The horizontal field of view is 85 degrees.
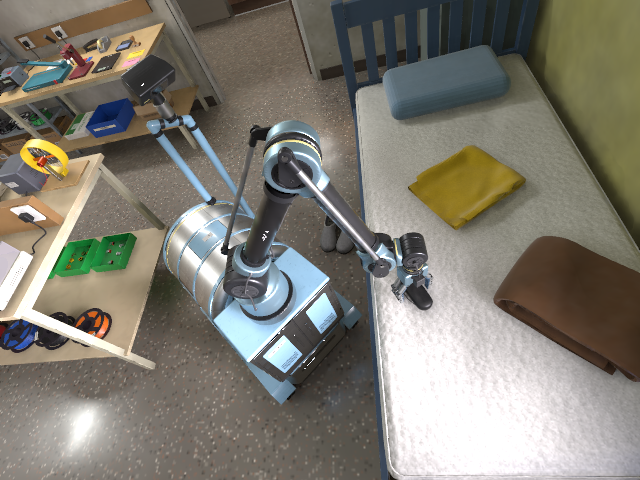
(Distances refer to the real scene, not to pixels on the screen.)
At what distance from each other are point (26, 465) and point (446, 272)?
227.2cm

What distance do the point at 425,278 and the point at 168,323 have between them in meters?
1.565

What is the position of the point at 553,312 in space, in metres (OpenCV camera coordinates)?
(0.672, 0.209, 1.004)

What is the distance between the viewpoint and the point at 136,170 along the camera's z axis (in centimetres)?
302.3

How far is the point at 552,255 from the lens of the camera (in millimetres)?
1086

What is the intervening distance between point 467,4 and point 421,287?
1543 millimetres

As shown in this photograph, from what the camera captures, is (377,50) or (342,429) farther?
(377,50)

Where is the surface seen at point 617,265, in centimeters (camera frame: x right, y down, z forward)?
(88.0, 7.5, 103.3)

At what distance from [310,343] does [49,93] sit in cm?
267.1

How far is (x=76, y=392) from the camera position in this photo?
76.67 inches

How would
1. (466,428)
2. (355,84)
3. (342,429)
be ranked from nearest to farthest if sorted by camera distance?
1. (466,428)
2. (342,429)
3. (355,84)

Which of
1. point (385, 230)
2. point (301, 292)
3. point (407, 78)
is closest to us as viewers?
point (301, 292)

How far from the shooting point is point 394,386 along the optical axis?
108.8 cm

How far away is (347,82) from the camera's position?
6.646ft

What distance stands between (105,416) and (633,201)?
2.556 m

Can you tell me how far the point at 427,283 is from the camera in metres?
1.181

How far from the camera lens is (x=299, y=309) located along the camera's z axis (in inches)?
48.09

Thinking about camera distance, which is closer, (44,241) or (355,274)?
(44,241)

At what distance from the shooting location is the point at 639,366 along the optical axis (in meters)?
0.903

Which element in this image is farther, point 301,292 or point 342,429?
point 342,429

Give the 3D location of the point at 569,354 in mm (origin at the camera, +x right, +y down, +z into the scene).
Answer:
(724, 332, 1014)

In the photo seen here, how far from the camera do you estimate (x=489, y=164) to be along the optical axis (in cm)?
144.2

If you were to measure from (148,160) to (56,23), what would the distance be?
118.0cm
